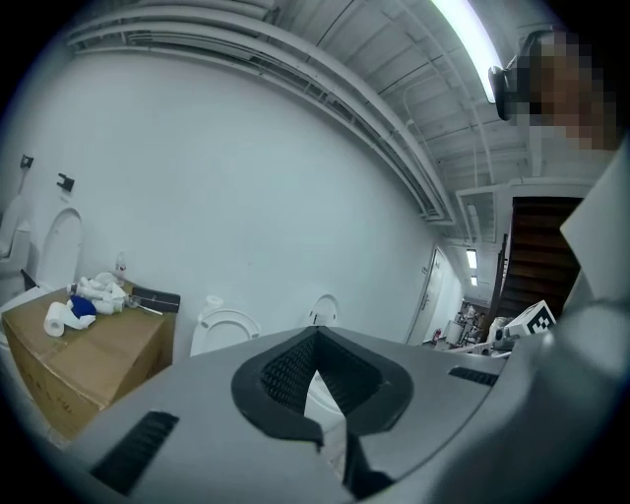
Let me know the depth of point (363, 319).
Looks like 153.8 cm.
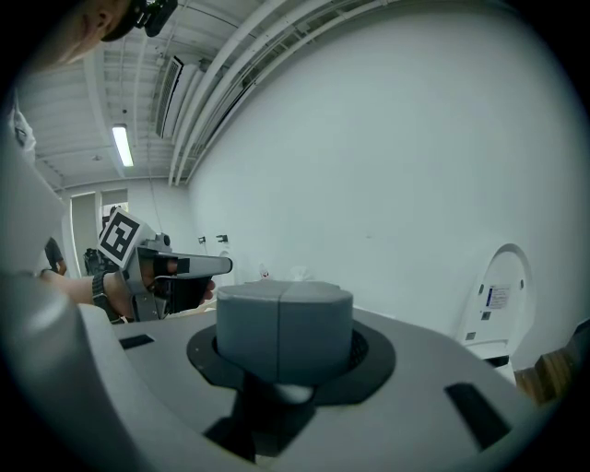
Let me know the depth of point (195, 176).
Looks like 232.1 cm.
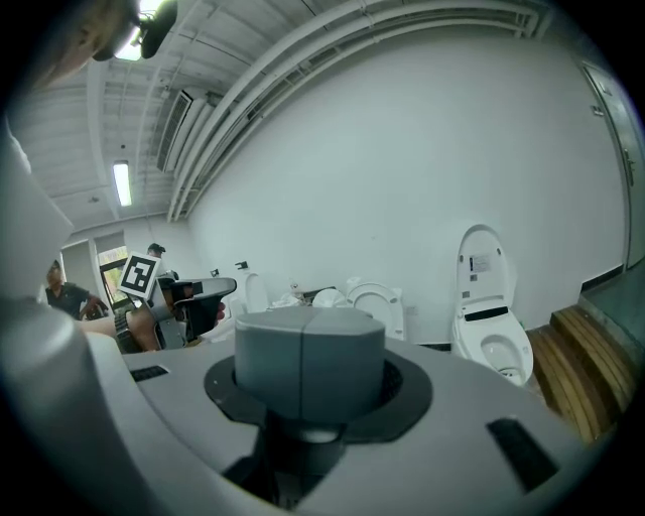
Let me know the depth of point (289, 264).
Looks like 151.7 cm.
